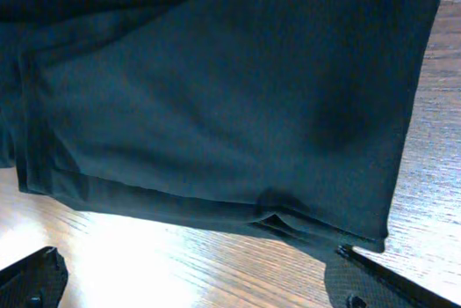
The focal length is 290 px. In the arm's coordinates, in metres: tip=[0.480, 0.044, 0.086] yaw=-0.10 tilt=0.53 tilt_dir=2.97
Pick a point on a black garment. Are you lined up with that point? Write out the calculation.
Black garment: at (199, 113)
Where the gripper would land: (270, 168)
Gap right in the picture ~ -0.045 m
Gap up in the picture ~ 0.028 m
Picture right, in the arm's axes = (cos(yaw), sin(yaw)) = (cos(-0.10), sin(-0.10)) = (0.995, -0.100)
Picture up, in the arm's axes = (-sin(yaw), cos(yaw)) = (0.100, 0.995)
Move = gap right * picture right + gap up * picture up = -0.045 * (0.995, -0.100) + 0.028 * (0.100, 0.995) = (-0.042, 0.032) m
New position = tip + move = (0.480, 0.044) + (-0.042, 0.032) = (0.438, 0.076) m
Length of the move = sqrt((-0.042)**2 + 0.032**2) = 0.053 m
Lined up (within 0.02 m)? 0.053 >= 0.02, so no
